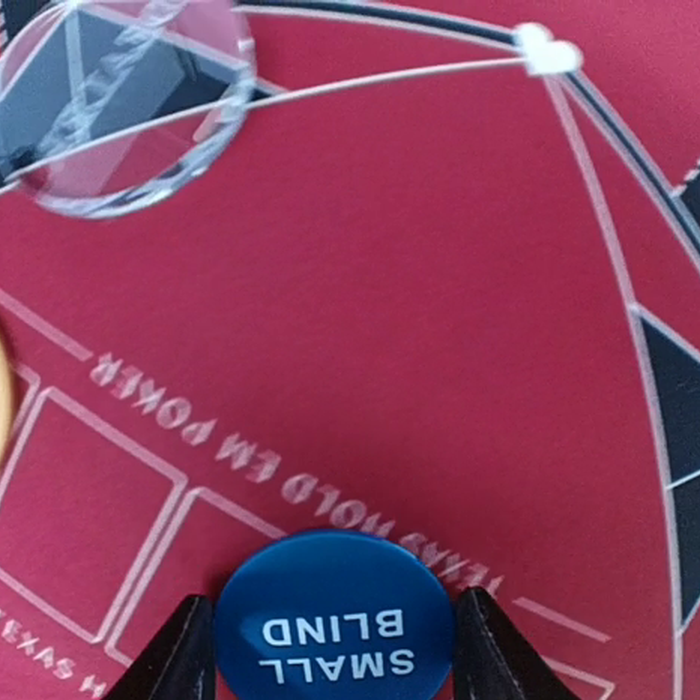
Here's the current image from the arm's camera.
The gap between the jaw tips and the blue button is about 0.4 cm.
